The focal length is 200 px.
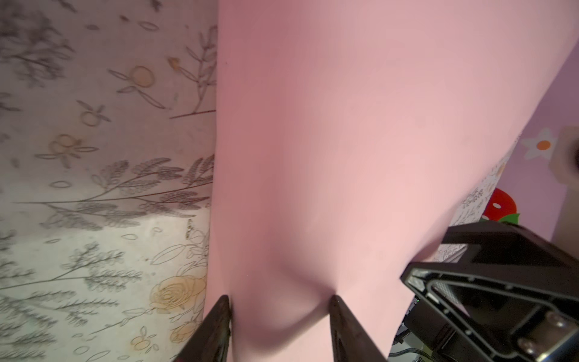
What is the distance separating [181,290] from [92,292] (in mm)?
48

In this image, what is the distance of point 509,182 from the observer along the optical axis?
19.03 inches

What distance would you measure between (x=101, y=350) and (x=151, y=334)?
0.087ft

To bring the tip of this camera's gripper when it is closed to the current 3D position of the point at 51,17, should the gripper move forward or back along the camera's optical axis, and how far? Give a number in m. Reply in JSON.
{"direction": "back", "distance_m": 0.021}

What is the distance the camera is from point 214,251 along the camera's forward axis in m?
0.134

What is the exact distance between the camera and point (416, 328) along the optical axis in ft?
1.265

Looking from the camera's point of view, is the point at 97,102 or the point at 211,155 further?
the point at 211,155

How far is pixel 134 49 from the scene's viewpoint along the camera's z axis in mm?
86

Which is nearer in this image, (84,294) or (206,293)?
(84,294)

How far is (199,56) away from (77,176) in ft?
0.248

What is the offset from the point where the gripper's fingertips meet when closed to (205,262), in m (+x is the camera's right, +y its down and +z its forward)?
(-0.052, -0.003, 0.048)

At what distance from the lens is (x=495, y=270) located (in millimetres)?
114

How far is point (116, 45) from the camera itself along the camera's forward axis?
0.083 meters

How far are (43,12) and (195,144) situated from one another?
0.065 m

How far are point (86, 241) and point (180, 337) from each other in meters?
0.099

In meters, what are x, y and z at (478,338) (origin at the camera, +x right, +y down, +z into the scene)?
(0.120, 0.084, 0.123)

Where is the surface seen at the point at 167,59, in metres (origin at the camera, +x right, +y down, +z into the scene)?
(-0.052, -0.056, 0.093)

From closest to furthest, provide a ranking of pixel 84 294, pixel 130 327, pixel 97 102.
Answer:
1. pixel 97 102
2. pixel 84 294
3. pixel 130 327

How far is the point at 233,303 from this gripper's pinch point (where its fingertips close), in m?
0.022

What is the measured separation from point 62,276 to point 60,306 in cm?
1.8

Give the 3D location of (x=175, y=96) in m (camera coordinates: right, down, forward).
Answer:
(-0.052, -0.043, 0.099)

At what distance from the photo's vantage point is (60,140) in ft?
0.278

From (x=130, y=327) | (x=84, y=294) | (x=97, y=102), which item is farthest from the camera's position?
(x=130, y=327)

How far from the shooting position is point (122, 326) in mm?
128

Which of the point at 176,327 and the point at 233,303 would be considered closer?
the point at 233,303

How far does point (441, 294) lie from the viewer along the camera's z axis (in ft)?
0.415

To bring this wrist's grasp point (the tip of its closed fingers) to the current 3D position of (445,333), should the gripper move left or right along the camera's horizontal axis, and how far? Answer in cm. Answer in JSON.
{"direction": "right", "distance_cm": 28.3}
